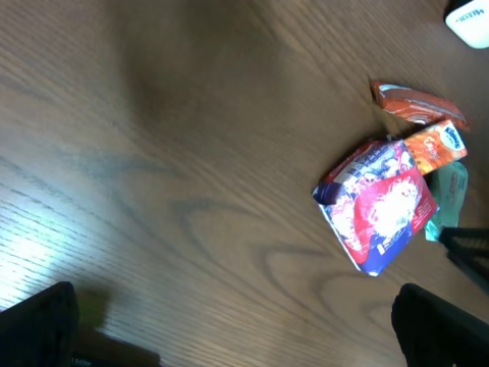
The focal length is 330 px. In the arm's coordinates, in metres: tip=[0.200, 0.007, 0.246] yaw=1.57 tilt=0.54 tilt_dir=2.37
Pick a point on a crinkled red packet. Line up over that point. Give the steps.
Crinkled red packet: at (417, 106)
Spot straight below the gripper: (134, 198)
Offset right in the image ≈ 0.341 m
Offset up in the image ≈ 0.107 m
Image right, in the arm's axes = (cos(yaw), sin(yaw)) = (cos(1.57), sin(1.57)) = (0.001, 1.000)
Image up, in the arm's axes = (-sin(yaw), cos(yaw)) = (-1.000, 0.001)
Move = offset right · image right + offset up · image up = 0.341 · (0.001, 1.000) + 0.107 · (-1.000, 0.001) = (-0.107, 0.341) m
New position = tip + move = (0.200, 0.007) + (-0.107, 0.341) = (0.093, 0.348) m
Length of the move = √((-0.107)² + 0.341²) = 0.357 m
Lined up before the move (within 0.02 m)? 0.357 ≥ 0.02, so no
